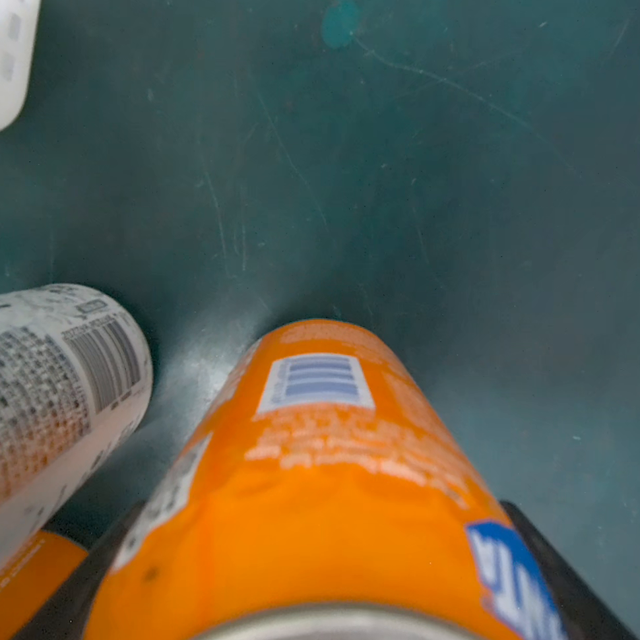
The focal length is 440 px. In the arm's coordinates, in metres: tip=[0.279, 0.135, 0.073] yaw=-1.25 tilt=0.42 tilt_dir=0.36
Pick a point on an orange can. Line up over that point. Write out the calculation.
Orange can: at (323, 551)
Where the gripper would land: (317, 422)
Gap right in the picture ≈ 0.002 m
Gap up in the picture ≈ 0.025 m, ignoring height (the point only appears below the landing spot because of the viewpoint)
Picture right, in the arm's axes = (cos(yaw), sin(yaw)) = (cos(-1.25), sin(-1.25)) = (0.315, -0.949)
Picture up, in the arm's axes = (-sin(yaw), cos(yaw)) = (0.949, 0.315)
Move = gap right × picture right + gap up × picture up = 0.002 × (0.315, -0.949) + 0.025 × (0.949, 0.315) = (0.024, 0.006) m
New position = tip + move = (0.279, 0.135) + (0.024, 0.006) = (0.303, 0.141) m
Length of the move = √(0.024² + 0.006²) = 0.025 m
Already lined up (within 0.02 m)? 0.025 ≥ 0.02, so no
